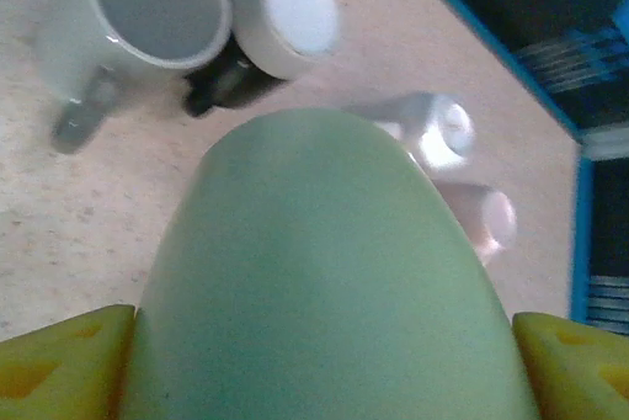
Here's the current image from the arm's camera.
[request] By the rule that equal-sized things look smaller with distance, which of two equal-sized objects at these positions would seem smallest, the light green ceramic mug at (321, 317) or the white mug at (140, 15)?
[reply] the white mug
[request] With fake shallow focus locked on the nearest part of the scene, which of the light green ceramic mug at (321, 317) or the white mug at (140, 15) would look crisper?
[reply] the light green ceramic mug
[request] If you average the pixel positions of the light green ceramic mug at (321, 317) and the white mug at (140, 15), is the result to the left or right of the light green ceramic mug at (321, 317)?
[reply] left
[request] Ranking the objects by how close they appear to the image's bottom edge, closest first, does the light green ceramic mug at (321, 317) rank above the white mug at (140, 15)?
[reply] yes
